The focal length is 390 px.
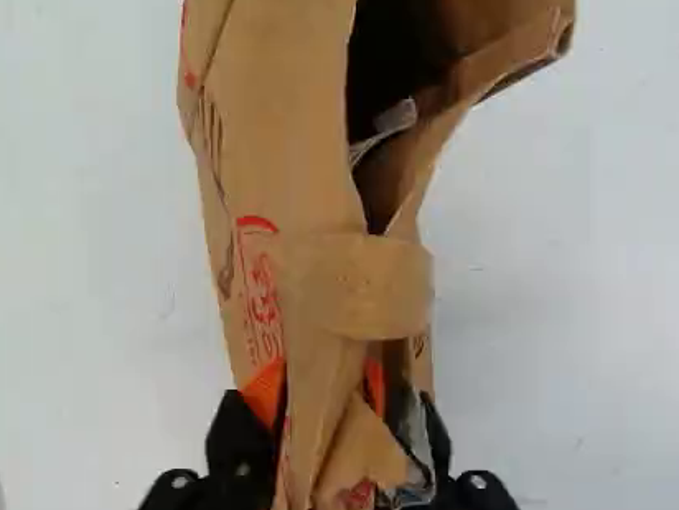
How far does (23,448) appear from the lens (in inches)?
16.14

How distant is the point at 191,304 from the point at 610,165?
0.410m

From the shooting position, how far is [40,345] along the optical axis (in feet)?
1.328

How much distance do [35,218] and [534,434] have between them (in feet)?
1.817

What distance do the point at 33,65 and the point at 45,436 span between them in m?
0.389

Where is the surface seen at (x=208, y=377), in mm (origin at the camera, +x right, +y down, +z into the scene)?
(-137, 128, 394)

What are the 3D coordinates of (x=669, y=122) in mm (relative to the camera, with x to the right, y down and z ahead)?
(286, -112, 365)

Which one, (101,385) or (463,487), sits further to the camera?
(101,385)

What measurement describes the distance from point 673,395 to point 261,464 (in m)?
0.435

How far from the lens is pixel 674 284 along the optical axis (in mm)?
369

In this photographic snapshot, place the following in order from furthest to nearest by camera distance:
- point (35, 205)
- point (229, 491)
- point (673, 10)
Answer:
point (35, 205) → point (673, 10) → point (229, 491)

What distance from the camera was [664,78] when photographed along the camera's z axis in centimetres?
36.4

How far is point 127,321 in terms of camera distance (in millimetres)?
398

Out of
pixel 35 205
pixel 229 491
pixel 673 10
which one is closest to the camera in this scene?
pixel 229 491

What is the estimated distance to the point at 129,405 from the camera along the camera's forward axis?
40.0 centimetres

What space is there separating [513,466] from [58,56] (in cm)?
60.2

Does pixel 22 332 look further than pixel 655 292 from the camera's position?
Yes

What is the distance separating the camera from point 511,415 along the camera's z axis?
0.379 meters

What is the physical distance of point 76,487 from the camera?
0.408m

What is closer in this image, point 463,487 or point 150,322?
point 463,487

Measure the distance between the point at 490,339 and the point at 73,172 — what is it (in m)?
0.442

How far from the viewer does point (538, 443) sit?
1.242 ft

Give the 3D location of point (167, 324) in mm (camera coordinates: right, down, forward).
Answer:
(-178, 72, 396)
